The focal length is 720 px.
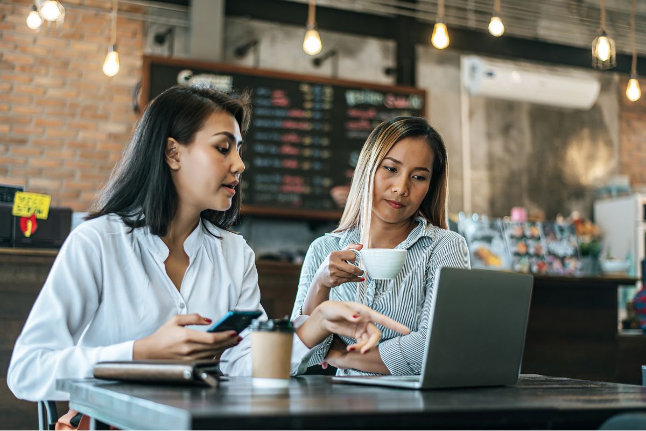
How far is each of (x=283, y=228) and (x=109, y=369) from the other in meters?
4.77

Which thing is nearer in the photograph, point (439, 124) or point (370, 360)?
point (370, 360)

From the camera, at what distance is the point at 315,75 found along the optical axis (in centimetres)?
610

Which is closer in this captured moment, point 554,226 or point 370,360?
point 370,360

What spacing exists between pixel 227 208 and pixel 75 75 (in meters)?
4.40

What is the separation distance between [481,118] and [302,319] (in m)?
5.48

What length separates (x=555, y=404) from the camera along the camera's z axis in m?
1.21

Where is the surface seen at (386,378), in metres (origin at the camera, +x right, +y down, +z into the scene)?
(0.13, 0.34, 1.52)

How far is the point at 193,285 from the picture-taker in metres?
1.80

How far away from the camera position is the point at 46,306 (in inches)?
59.2

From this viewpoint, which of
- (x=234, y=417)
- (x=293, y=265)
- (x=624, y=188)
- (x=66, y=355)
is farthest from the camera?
(x=624, y=188)

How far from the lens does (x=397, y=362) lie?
6.25 feet

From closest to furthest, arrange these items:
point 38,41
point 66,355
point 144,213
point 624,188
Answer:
point 66,355 < point 144,213 < point 38,41 < point 624,188

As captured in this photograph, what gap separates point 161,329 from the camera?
1.38 meters

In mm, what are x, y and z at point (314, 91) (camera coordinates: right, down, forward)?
(-67, -988, 5793)

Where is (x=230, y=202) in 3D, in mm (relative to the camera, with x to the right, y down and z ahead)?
(-229, -33, 1790)

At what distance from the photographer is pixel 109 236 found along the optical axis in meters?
1.69

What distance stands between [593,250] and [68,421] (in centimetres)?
393

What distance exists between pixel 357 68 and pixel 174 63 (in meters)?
1.82

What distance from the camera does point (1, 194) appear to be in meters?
3.58

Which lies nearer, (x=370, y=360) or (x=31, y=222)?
(x=370, y=360)

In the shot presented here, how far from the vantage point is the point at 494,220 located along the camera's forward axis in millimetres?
6297

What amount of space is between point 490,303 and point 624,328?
4.24 m
